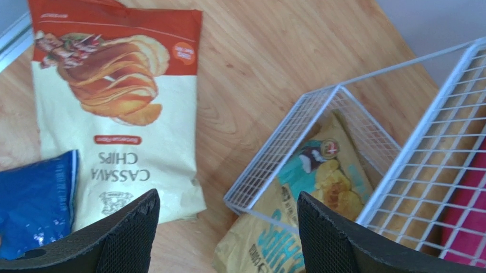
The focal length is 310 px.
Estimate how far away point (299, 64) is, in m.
0.46
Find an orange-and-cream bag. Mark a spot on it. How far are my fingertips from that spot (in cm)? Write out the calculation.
Where the fingertips would meet: at (227, 198), depth ≈ 14.9 cm
Orange-and-cream bag: at (117, 121), depth ≈ 30.0 cm
Forward = object depth − fingertip depth = 30.0 − 14.9 = 15.1 cm
Right of the fingertips ≈ -10.9 cm
Down from the fingertips ≈ -5.7 cm
Straight-line distance = √(forward² + right² + down²) = √(15.1² + (-10.9)² + (-5.7)²) = 19.5 cm
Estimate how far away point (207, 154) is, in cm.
41.3
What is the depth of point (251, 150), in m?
0.43
